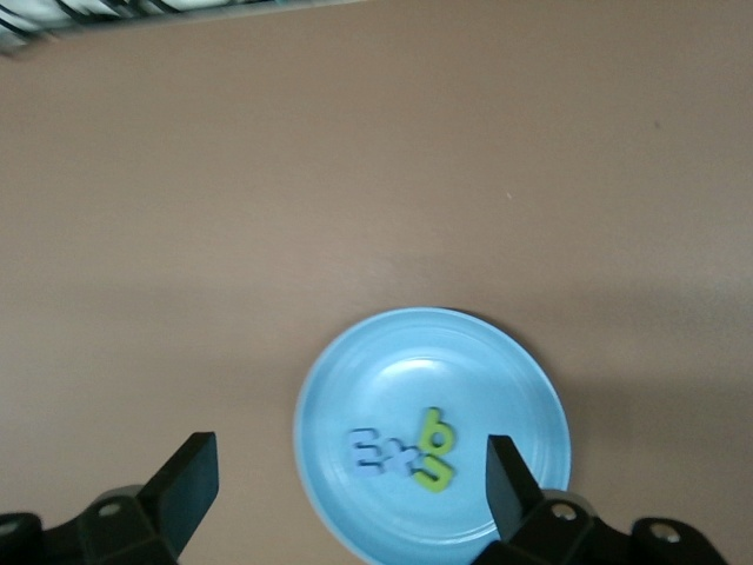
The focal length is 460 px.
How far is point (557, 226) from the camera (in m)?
0.33
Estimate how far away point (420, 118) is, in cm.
35.8
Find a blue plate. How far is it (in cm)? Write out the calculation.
Pixel: (404, 399)
Opposite edges: (320, 514), (526, 354)
Apparent span = √((526 − 320)² + (514 − 354)²) = 261 px
True span ≈ 19.7 cm
Distance from the camera = focal length × true span / apparent span = 460 × 19.7 / 261 = 34.7 cm
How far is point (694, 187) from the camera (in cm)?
30.9
